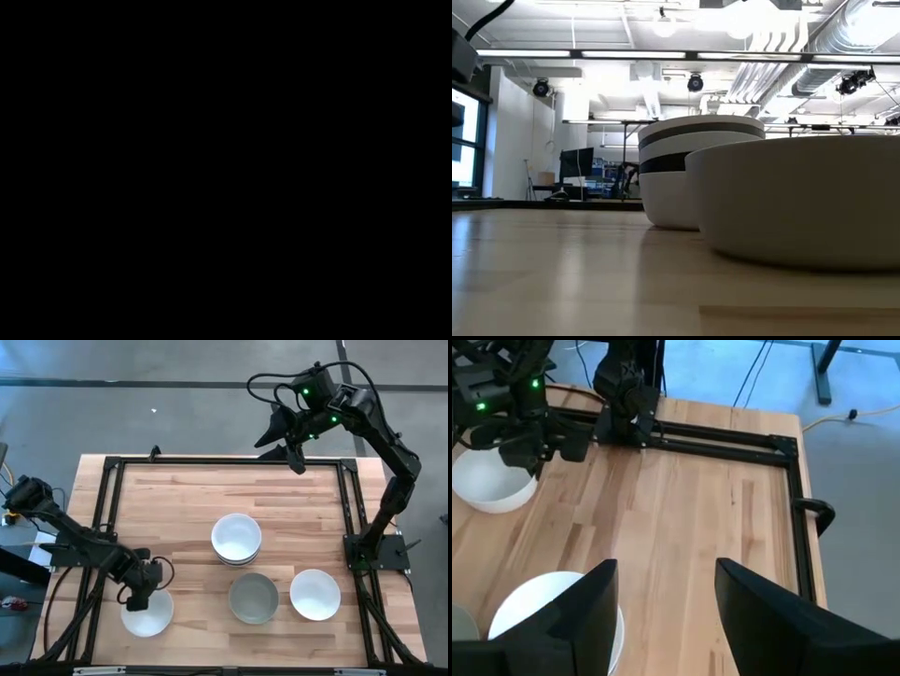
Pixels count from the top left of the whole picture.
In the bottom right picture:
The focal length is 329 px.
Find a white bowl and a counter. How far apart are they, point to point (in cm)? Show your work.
White bowl: at (493, 485), depth ≈ 64.9 cm
Counter: at (694, 526), depth ≈ 60.9 cm
Offset in the image plane ≈ 40.0 cm
Depth offset = 64.9 − 60.9 = 4.0 cm
Total distance = √(offset in the image plane² + depth offset²) = √(40.0² + 4.0²) = 40.2 cm
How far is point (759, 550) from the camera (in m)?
0.584
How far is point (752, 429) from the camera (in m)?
0.763
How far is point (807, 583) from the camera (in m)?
0.546
